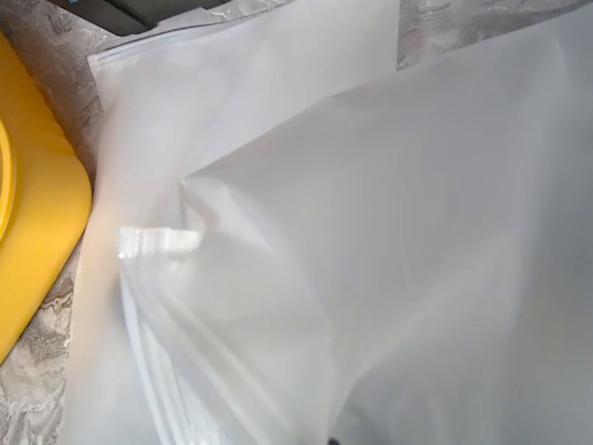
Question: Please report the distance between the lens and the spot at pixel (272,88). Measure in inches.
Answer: I'd say 10.3 in.

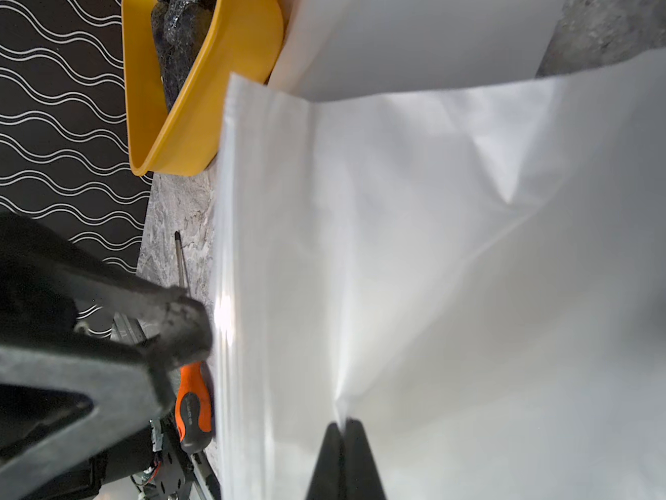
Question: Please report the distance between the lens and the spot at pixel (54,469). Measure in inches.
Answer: I'd say 3.8 in.

